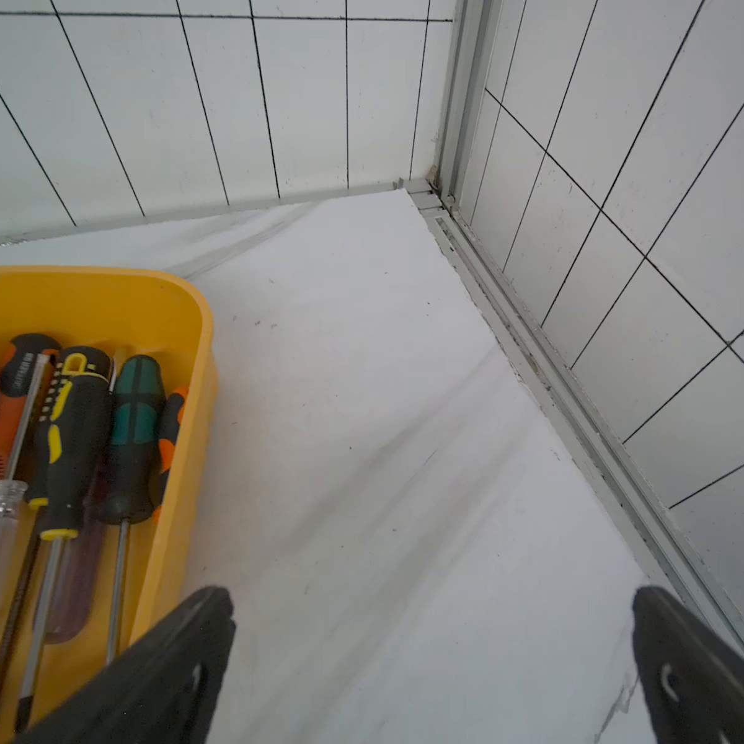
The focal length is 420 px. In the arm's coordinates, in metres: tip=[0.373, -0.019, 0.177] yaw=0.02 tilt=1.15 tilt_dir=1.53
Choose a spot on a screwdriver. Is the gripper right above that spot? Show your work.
Screwdriver: pixel (128, 504)
Going straight down, the gripper lands at: (392, 678)
Gap right in the picture ≈ -0.149 m
Gap up in the picture ≈ 0.067 m
Picture right, in the arm's axes = (cos(yaw), sin(yaw)) = (cos(0.02), sin(0.02)) = (1.000, 0.020)
Picture up, in the arm's axes = (-sin(yaw), cos(yaw)) = (-0.020, 1.000)
Move = gap right · picture right + gap up · picture up = -0.149 · (1.000, 0.020) + 0.067 · (-0.020, 1.000) = (-0.150, 0.064) m
Goal = tip + move = (0.373, -0.019) + (-0.150, 0.064) = (0.223, 0.045) m
Distance to move = √((-0.150)² + 0.064²) = 0.163 m
Lined up (within 0.02 m)? 0.163 ≥ 0.02, so no
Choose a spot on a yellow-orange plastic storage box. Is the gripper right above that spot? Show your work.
Yellow-orange plastic storage box: pixel (107, 308)
Going straight down, the gripper lands at: (392, 678)
Gap right in the picture ≈ -0.202 m
Gap up in the picture ≈ 0.180 m
Picture right, in the arm's axes = (cos(yaw), sin(yaw)) = (cos(0.02), sin(0.02)) = (1.000, 0.020)
Picture up, in the arm's axes = (-sin(yaw), cos(yaw)) = (-0.020, 1.000)
Move = gap right · picture right + gap up · picture up = -0.202 · (1.000, 0.020) + 0.180 · (-0.020, 1.000) = (-0.206, 0.176) m
Goal = tip + move = (0.373, -0.019) + (-0.206, 0.176) = (0.167, 0.157) m
Distance to move = √((-0.206)² + 0.176²) = 0.271 m
Lined up (within 0.02 m)? 0.271 ≥ 0.02, so no
